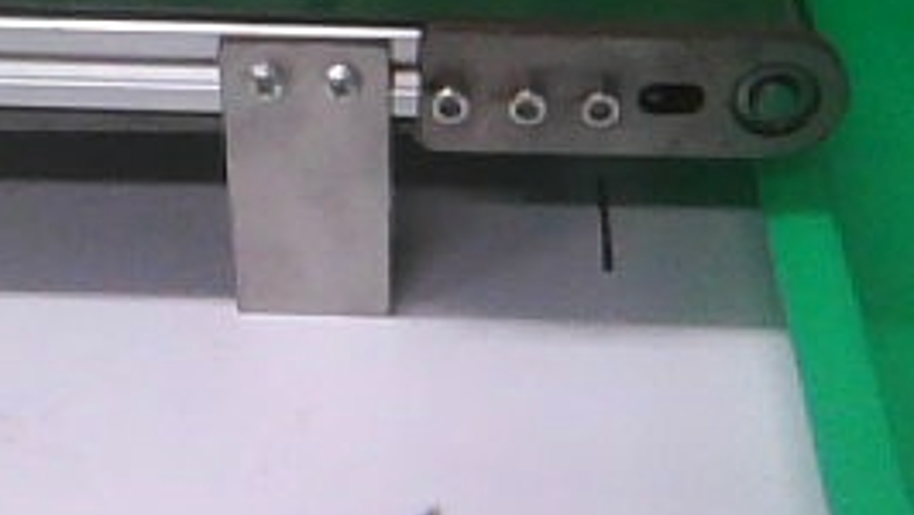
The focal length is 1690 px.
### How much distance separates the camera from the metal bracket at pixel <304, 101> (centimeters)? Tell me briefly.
The z-distance from the camera to the metal bracket at pixel <304, 101> is 33.1 cm.

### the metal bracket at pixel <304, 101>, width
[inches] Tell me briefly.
The metal bracket at pixel <304, 101> measures 1.3 in across.

